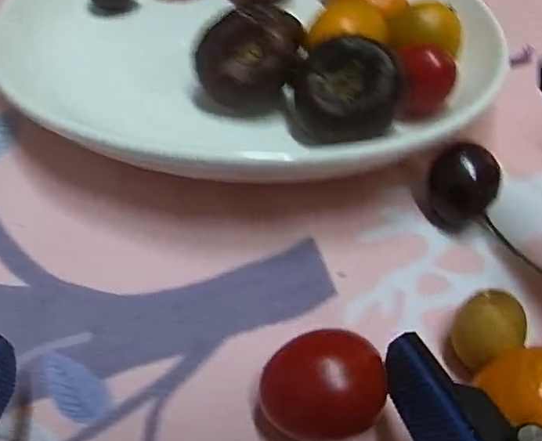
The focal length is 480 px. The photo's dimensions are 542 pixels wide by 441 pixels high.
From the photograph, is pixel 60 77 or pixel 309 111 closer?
pixel 309 111

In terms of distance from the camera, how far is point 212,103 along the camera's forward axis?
7.78 inches

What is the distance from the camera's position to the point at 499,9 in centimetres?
29.3

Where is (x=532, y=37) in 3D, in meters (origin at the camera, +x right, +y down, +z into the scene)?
(0.178, -0.116, 0.270)

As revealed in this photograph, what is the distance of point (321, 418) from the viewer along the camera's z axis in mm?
106

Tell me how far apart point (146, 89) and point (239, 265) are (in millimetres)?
98

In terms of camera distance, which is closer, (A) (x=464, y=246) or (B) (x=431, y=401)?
(B) (x=431, y=401)

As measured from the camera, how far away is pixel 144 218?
0.17 meters

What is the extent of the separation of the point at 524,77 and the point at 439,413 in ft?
0.73

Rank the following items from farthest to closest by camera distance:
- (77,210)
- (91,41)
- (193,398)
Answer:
(91,41) → (77,210) → (193,398)

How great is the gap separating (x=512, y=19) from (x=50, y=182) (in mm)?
306

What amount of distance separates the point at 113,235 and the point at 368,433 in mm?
105

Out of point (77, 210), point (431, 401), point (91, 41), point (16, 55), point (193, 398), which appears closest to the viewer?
point (431, 401)

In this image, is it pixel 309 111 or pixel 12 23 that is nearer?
pixel 309 111

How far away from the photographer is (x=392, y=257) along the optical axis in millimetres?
161

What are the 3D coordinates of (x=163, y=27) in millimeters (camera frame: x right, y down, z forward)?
(-56, -104, 240)

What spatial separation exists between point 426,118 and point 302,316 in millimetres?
99

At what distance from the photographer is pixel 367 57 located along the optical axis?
6.59 inches

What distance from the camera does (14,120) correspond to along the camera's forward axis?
0.628 feet

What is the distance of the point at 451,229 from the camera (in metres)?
0.17

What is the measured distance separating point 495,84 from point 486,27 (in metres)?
0.06

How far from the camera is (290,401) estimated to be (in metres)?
0.11

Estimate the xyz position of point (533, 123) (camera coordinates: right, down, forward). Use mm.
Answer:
(135, -47, 215)
